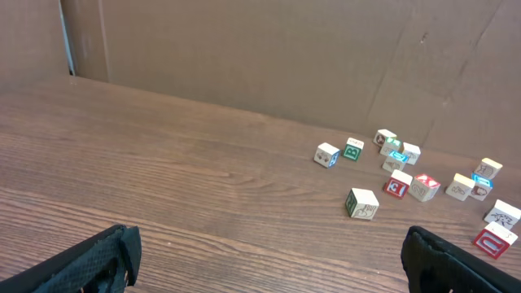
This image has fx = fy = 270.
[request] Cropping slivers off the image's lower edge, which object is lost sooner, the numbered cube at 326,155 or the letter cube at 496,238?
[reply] The letter cube.
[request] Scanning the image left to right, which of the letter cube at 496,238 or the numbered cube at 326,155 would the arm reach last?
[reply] The letter cube.
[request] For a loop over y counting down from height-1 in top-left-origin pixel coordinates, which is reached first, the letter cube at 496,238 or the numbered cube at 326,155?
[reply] The letter cube.
